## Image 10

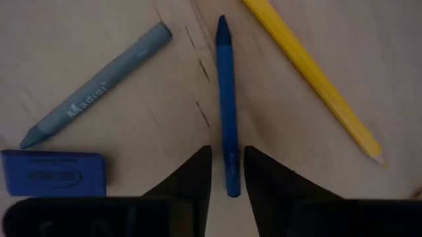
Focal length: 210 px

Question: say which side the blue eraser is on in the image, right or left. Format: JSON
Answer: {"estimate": "left"}

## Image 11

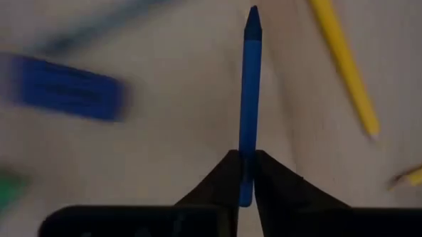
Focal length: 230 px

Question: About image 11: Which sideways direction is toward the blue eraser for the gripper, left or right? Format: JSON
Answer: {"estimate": "left"}

